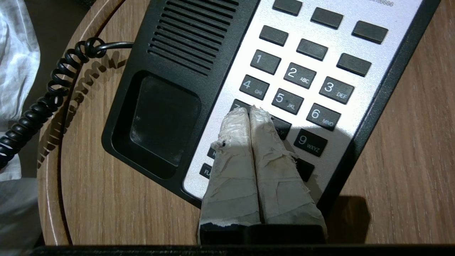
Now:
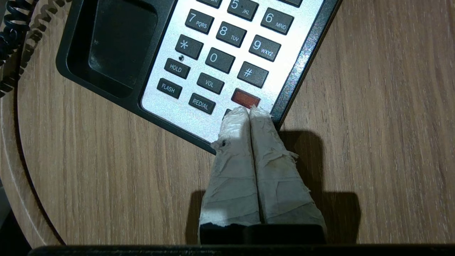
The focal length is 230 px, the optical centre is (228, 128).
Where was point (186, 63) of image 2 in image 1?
hidden
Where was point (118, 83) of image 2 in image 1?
[158, 158]
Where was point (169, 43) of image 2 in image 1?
[212, 131]
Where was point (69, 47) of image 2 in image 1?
[114, 124]
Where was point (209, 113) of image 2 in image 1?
hidden
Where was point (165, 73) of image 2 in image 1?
[208, 159]
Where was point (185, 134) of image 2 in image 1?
hidden
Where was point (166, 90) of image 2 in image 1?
[208, 175]
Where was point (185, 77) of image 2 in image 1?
hidden
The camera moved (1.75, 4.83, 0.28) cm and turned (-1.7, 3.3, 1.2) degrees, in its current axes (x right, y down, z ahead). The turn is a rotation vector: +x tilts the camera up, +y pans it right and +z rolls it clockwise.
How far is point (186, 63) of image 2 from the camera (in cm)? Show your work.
Same point in image 1: hidden, so can't triangulate
Estimated depth ≈ 13.5 cm
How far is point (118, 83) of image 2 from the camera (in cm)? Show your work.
Same point in image 1: (158, 158)
Lens distortion: small
Without the rotation = (158, 158) rotated by (1.7, -3.3, -1.2) degrees = (144, 153)
Disparity in y = 153 − 83 = 70 px
Pixels from centre = 153 − 128 = 25 px
Depth = (focal length × move down − pixels from centre × move ahead) ÷ disparity = (230 × 4.83 − 25 × 0.28) ÷ 70 = (1110.9 − 7) ÷ 70 = 1103.9 ÷ 70 = 15.8 cm
